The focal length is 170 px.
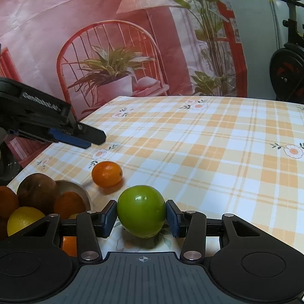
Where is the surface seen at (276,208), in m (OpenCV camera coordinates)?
(0.124, 0.052, 0.133)

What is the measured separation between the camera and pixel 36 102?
0.375 feet

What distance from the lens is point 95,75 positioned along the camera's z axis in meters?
0.59

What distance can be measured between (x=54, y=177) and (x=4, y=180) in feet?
2.74

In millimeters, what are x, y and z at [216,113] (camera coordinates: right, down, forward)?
(125, -77, 319)

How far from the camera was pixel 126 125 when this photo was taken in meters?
0.38

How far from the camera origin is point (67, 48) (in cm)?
49.8

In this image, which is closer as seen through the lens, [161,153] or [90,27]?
[161,153]

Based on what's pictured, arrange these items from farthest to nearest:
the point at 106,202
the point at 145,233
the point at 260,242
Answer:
the point at 106,202
the point at 145,233
the point at 260,242

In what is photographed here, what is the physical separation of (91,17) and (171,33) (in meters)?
0.33

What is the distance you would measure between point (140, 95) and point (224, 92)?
1.476ft

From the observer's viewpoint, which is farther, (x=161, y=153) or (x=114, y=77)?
(x=114, y=77)

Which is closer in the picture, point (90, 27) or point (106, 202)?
point (106, 202)

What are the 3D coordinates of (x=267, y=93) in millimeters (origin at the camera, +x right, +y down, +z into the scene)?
(965, -505, 1171)

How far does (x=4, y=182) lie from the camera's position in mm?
747

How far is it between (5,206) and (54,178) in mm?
146

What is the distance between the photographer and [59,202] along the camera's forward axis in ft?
0.57

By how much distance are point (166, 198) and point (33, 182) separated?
168 millimetres

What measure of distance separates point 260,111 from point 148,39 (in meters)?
0.52

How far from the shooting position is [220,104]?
1.126 ft

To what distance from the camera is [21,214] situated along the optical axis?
139 millimetres

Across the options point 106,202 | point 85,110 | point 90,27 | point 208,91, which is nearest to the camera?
point 106,202

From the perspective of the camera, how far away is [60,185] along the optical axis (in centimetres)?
21.8
